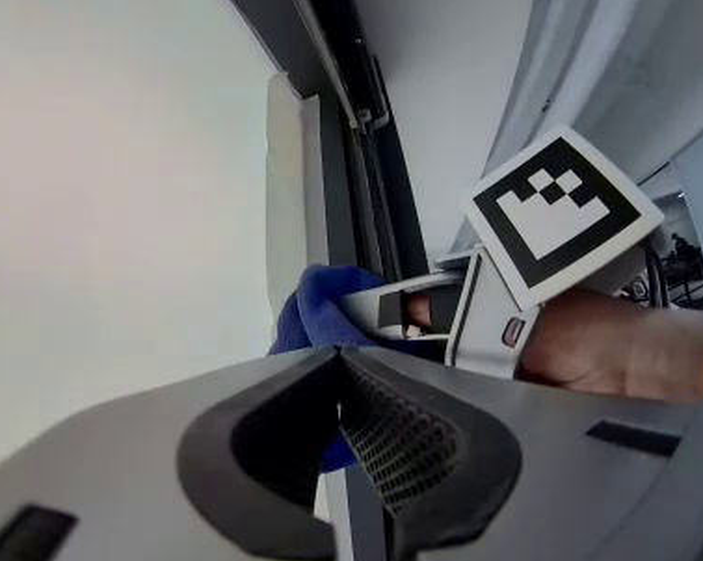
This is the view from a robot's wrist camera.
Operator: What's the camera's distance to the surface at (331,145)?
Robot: 287 millimetres or so.
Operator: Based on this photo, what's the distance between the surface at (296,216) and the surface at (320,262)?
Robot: Looks like 53 millimetres.
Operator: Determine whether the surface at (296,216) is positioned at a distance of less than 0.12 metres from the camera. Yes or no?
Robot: no
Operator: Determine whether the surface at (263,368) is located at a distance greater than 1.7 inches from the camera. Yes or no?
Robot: yes
